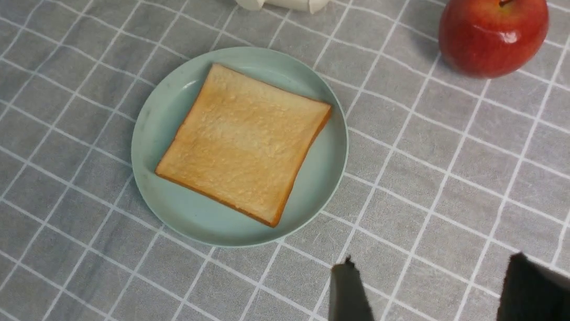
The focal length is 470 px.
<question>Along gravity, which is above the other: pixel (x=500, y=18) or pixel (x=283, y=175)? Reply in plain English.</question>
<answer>The one that's higher is pixel (x=500, y=18).</answer>
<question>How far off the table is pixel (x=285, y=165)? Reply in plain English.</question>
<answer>Pixel (x=285, y=165) is 26 mm above the table.</answer>
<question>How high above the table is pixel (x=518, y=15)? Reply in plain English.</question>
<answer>Pixel (x=518, y=15) is 69 mm above the table.</answer>
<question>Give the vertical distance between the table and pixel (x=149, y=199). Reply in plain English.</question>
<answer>Relative to the table, the height of pixel (x=149, y=199) is 18 mm.</answer>
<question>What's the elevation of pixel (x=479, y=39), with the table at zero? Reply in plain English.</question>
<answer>Relative to the table, the height of pixel (x=479, y=39) is 59 mm.</answer>
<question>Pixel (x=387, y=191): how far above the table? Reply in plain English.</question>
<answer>Measured up from the table, pixel (x=387, y=191) is at 0 mm.</answer>
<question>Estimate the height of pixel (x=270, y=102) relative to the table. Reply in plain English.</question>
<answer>Measured up from the table, pixel (x=270, y=102) is at 35 mm.</answer>
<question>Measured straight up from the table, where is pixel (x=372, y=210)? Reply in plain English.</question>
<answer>Relative to the table, the height of pixel (x=372, y=210) is 0 mm.</answer>
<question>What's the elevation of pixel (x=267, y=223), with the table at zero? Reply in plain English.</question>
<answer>Relative to the table, the height of pixel (x=267, y=223) is 18 mm.</answer>
